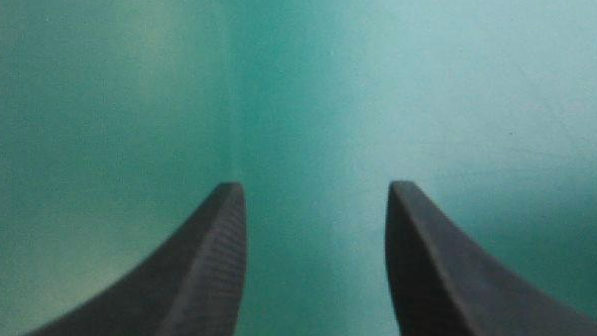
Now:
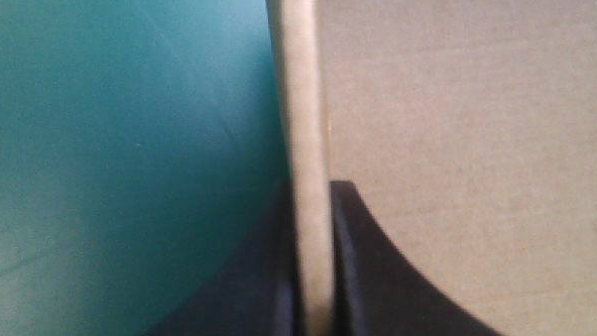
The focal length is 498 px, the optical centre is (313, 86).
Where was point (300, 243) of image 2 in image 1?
moved
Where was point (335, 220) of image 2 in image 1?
on the gripper
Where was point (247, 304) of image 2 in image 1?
on the gripper
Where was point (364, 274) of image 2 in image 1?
on the gripper
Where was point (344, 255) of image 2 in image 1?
on the gripper
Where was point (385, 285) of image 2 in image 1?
on the gripper
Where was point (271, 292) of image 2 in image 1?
on the gripper
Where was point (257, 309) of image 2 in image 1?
on the gripper
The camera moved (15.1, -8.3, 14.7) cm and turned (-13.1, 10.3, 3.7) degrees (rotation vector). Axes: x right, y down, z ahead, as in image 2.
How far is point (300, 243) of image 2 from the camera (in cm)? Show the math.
Match in image 1: it moved, so can't triangulate
Depth ≈ 8.5 cm
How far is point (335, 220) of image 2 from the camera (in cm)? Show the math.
Match in image 1: it moves with the camera, so can't triangulate
Depth ≈ 9.6 cm
